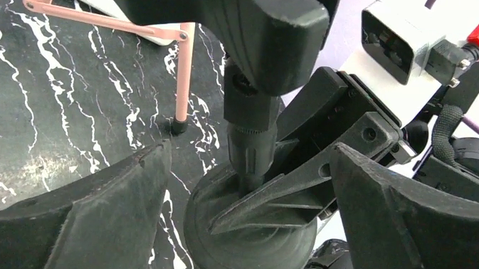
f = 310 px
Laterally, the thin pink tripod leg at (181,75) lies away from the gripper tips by 7 centimeters to the left.
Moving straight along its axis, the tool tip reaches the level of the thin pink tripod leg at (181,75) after 15 centimeters.
